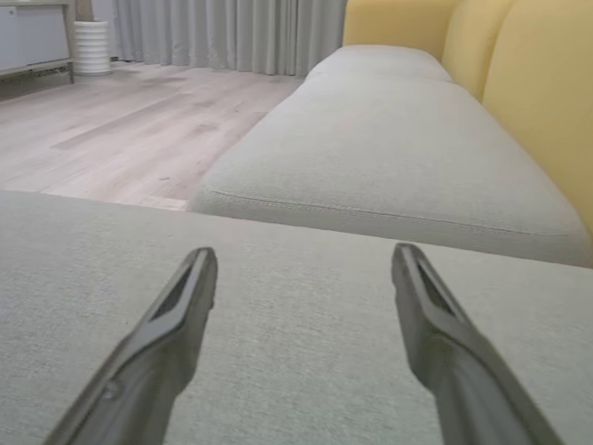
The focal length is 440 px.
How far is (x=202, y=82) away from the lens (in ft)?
10.60

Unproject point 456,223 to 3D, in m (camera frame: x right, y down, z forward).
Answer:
(0.202, 0.001, 0.551)

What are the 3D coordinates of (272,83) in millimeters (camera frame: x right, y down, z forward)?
(-178, -1051, 3303)

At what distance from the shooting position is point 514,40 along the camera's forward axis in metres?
1.20

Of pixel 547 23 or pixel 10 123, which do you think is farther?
pixel 10 123

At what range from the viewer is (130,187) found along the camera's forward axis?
56.36 inches

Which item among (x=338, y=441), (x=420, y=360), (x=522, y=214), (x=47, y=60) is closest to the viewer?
(x=420, y=360)

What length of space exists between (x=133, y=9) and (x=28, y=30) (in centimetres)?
147.9

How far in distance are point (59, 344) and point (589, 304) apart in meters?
0.38

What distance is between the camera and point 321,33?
3528 millimetres

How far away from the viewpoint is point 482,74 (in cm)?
152.4

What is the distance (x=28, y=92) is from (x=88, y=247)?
2.82m

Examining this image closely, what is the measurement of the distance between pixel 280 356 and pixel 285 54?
3.71m

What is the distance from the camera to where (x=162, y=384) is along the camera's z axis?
0.246 ft

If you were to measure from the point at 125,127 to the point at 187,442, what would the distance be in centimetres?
206.1

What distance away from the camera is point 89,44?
3.07 m

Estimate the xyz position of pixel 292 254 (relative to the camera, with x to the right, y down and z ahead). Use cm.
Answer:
(-0.3, 2.7, 37.1)

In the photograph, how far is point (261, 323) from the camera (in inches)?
11.01

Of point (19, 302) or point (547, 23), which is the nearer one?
point (19, 302)

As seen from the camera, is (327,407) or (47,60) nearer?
(327,407)

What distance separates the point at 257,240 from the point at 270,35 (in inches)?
141.39

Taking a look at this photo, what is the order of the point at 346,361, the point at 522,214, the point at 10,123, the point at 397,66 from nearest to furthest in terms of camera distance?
the point at 346,361 < the point at 522,214 < the point at 397,66 < the point at 10,123

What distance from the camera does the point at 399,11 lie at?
8.359 feet
